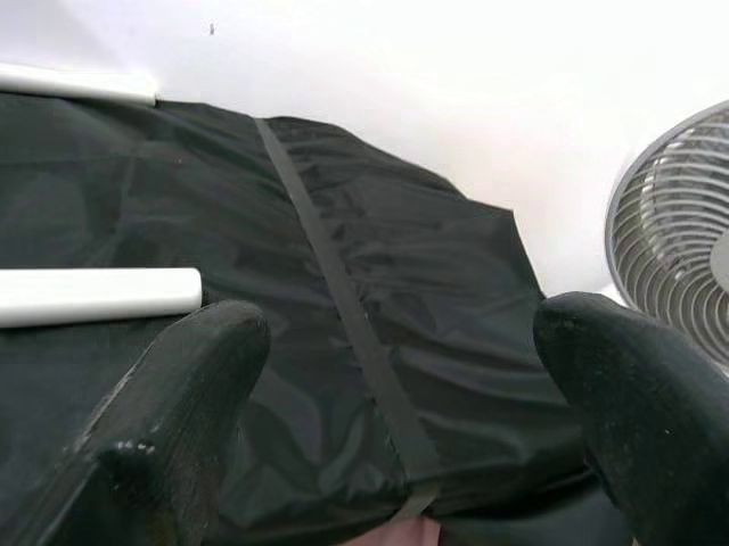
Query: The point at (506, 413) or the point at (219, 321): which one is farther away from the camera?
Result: the point at (506, 413)
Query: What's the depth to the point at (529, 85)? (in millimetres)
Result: 577 mm
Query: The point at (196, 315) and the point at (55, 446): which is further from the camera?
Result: the point at (55, 446)
